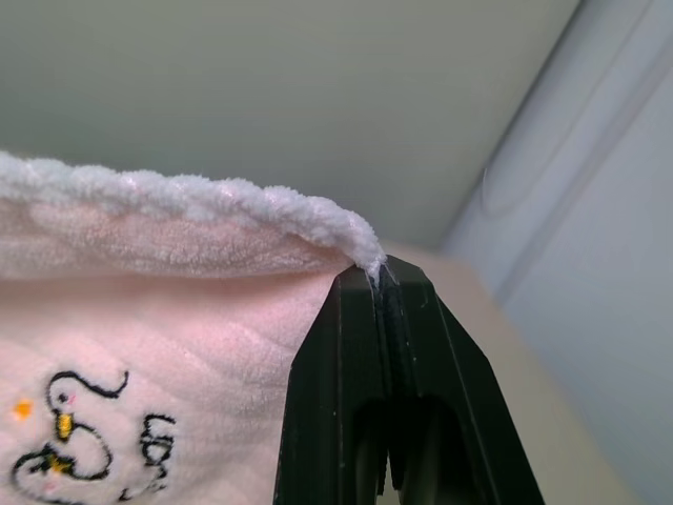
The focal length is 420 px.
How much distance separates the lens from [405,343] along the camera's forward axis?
0.066 m

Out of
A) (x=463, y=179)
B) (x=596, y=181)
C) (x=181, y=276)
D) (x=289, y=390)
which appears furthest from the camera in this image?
(x=463, y=179)

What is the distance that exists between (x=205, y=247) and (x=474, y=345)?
54mm

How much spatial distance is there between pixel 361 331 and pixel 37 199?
61mm

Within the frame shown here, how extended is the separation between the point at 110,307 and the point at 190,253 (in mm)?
41

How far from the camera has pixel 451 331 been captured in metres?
0.069

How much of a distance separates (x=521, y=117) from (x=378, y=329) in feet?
2.906

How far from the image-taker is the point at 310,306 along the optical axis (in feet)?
0.314

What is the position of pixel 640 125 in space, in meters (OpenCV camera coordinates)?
(0.479, -0.198, 0.640)

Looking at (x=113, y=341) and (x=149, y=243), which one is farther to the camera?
(x=113, y=341)

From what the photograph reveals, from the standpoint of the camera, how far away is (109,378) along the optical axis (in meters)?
0.114

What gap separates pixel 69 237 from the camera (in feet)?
0.256

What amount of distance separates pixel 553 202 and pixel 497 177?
0.441 feet

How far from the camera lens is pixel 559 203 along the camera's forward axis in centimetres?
75.8

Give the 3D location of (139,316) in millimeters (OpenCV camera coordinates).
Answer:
(-51, 17, 108)

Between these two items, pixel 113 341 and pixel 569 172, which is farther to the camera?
pixel 569 172

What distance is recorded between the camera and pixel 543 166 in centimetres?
78.3

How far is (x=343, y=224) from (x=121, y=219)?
0.042 m

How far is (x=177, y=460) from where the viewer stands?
4.66 inches

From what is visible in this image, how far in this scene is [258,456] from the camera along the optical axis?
0.121 m

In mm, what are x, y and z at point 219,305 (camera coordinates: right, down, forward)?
(-29, 14, 105)

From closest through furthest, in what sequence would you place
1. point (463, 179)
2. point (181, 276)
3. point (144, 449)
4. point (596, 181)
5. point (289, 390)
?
1. point (289, 390)
2. point (181, 276)
3. point (144, 449)
4. point (596, 181)
5. point (463, 179)

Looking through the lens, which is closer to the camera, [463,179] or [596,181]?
[596,181]
